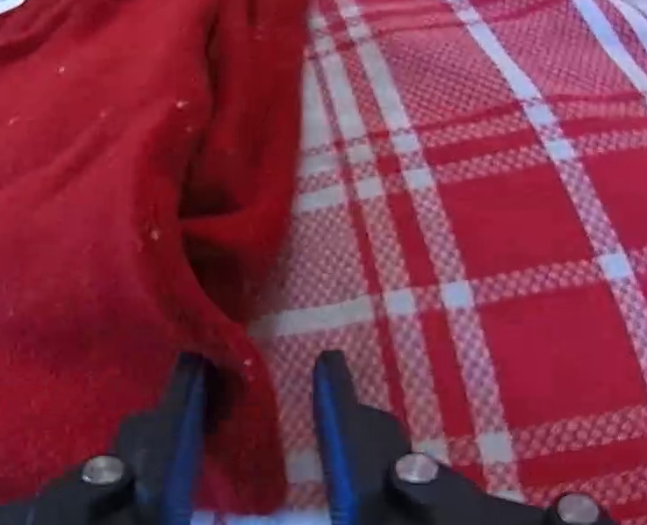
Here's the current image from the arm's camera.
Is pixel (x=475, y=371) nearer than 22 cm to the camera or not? yes
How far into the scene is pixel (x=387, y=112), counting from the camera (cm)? Approximately 16.2 cm.
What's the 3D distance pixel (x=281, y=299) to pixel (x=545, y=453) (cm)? It comes to 7.6 cm.
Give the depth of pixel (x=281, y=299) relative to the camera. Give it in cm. It's roughly 13.9 cm from the lens.
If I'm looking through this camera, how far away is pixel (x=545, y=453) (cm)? I'd say 10.3 cm.
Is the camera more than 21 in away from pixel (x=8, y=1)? no
